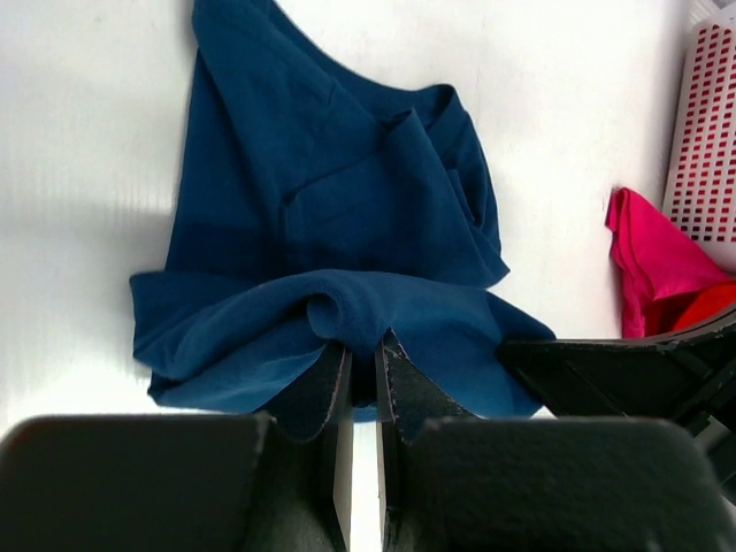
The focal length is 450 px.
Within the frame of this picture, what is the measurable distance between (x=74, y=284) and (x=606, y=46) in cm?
50.9

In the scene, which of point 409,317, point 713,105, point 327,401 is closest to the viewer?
point 327,401

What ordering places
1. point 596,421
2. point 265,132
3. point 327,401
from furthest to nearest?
1. point 265,132
2. point 327,401
3. point 596,421

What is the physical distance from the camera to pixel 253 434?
34 mm

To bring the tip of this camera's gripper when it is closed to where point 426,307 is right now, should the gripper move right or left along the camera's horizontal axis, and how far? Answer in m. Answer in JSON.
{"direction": "right", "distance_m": 0.025}

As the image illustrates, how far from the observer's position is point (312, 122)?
26.8cm

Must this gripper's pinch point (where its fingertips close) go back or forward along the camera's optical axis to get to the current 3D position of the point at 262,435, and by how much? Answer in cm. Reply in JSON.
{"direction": "back", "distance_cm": 11.3}

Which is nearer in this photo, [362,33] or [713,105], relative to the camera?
[362,33]

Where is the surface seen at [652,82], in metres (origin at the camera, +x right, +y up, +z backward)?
(0.325, 0.232, -0.515)

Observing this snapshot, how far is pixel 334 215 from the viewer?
0.922ft

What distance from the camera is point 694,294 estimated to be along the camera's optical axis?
492mm

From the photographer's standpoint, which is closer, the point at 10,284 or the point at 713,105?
the point at 10,284

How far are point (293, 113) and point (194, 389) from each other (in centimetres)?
16.1

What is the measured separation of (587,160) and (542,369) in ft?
0.99

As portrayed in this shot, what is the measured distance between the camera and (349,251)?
0.948ft

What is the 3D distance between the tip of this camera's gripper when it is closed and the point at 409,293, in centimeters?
3.7

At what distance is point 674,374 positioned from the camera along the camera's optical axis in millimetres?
209

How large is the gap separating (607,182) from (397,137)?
30.7cm

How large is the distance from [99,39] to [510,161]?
304mm

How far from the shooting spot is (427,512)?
0.136 ft

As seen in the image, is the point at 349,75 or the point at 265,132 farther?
the point at 349,75

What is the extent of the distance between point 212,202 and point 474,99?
22.4 centimetres

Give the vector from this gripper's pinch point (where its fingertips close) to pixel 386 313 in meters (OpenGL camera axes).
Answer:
(0.007, 0.007, -0.001)

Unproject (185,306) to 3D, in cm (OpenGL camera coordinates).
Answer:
(-9.5, -1.2, -23.1)

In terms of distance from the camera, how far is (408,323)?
0.18 metres

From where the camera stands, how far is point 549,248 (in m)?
0.43

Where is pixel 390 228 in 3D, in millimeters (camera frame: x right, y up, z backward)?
(13, 37, -303)
